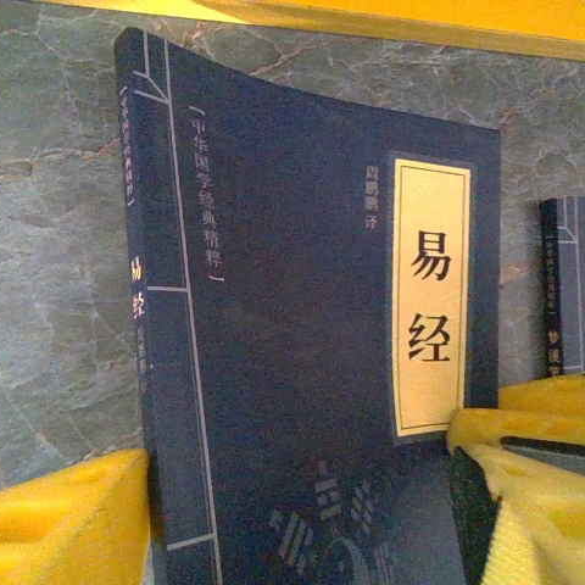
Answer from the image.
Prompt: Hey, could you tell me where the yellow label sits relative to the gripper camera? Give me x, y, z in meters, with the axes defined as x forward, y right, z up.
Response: (0.162, 0.042, 0.021)

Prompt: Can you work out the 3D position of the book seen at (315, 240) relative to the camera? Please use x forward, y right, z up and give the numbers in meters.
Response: (0.142, 0.002, 0.016)

